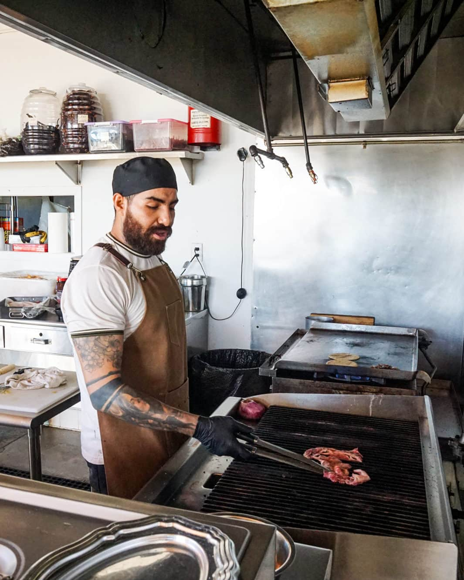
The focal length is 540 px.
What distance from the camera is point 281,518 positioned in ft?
4.61

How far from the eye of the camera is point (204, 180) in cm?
420

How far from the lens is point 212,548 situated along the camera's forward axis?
0.58m

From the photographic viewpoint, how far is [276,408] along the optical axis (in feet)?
7.19

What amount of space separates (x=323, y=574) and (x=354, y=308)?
271 centimetres

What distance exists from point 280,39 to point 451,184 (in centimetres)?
139

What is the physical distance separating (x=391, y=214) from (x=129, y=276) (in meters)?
2.22

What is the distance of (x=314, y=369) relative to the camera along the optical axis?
8.32ft

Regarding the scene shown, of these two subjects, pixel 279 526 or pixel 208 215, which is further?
pixel 208 215

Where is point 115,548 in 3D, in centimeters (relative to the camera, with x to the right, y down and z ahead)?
(-13, 28, 59)

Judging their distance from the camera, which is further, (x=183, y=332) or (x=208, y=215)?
(x=208, y=215)

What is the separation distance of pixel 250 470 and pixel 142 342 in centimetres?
60

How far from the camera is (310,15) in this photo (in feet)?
3.30

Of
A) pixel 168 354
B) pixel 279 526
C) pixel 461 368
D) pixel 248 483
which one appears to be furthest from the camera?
pixel 461 368

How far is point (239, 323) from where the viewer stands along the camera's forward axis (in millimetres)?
4227

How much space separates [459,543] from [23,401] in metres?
1.90

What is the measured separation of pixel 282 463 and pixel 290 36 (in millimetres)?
1219

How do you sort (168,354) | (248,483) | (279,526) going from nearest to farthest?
1. (279,526)
2. (248,483)
3. (168,354)

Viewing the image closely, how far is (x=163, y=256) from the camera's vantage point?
4.34 meters

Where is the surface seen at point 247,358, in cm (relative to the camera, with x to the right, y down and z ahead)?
(11, 50, 394)

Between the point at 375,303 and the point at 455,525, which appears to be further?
the point at 375,303

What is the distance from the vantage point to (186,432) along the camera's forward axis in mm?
1684

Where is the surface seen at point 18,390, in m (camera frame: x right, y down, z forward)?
(-1.06, 0.50, 2.69)
